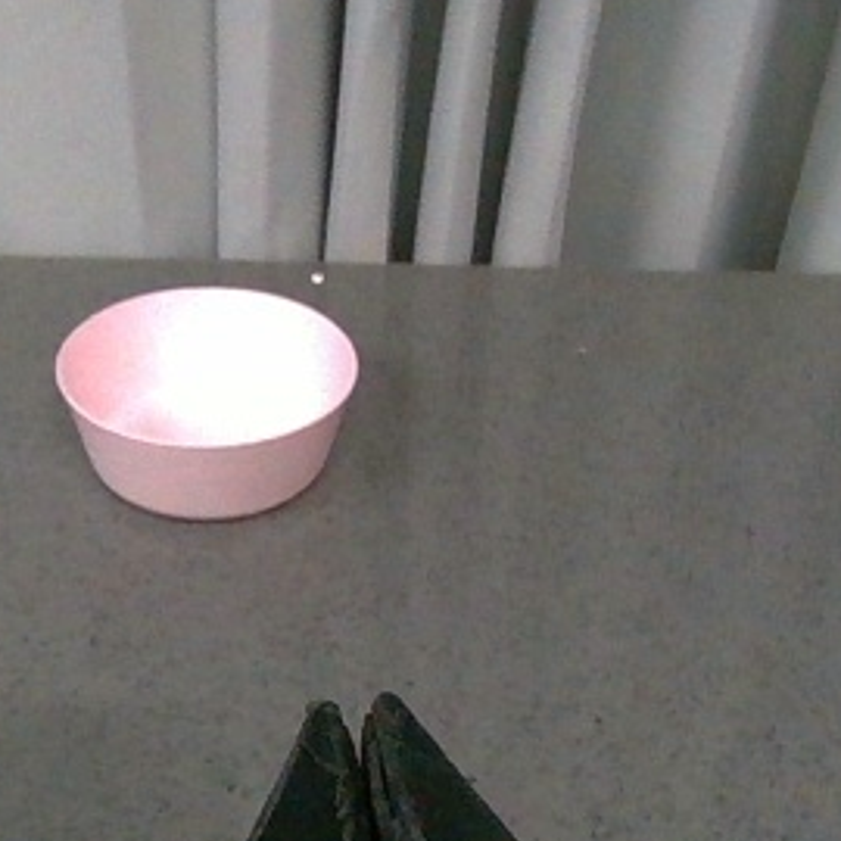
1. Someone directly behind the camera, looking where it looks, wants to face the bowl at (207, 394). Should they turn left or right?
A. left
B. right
A
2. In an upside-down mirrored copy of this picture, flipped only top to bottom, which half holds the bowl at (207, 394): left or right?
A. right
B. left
B
